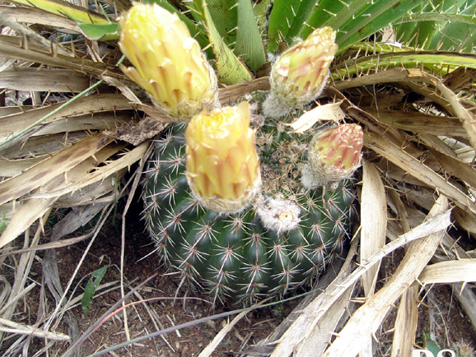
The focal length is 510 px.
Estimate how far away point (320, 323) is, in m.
0.27
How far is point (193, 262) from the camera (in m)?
0.27
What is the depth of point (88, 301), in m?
0.28
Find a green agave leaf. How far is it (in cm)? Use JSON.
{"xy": [471, 22], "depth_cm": 25.0}
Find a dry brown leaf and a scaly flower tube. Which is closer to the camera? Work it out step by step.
Dry brown leaf: at (333, 298), depth ≈ 25.0 cm
Scaly flower tube: at (167, 62), depth ≈ 18.8 cm
Compare the depths: 18.8 < 25.0
Closer to the camera: scaly flower tube
